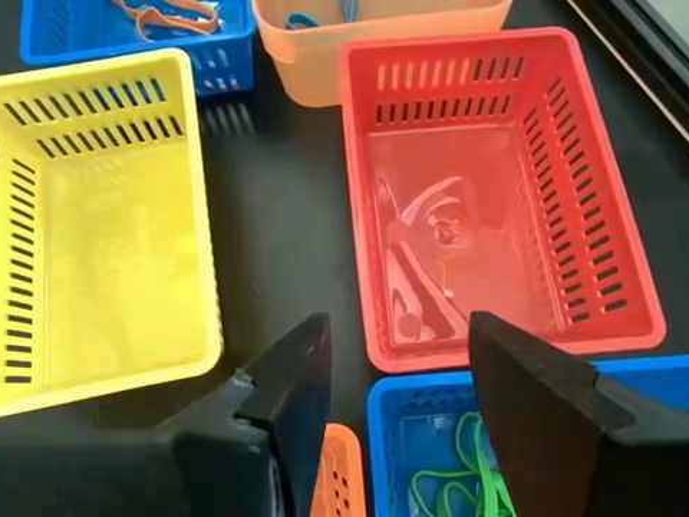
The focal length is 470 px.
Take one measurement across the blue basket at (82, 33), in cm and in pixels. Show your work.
Actual size ≈ 10.8 cm
Edges: (20, 48), (251, 48)
Apparent size = 251 - 20 = 231 px
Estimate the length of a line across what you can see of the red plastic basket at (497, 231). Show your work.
Actual size ≈ 11.5 cm
Edges: (351, 210), (621, 183)
Apparent size = √((621 - 351)² + (210 - 183)²) = 271 px
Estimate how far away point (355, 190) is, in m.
0.194
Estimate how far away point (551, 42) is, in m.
0.222
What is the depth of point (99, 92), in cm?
22.7
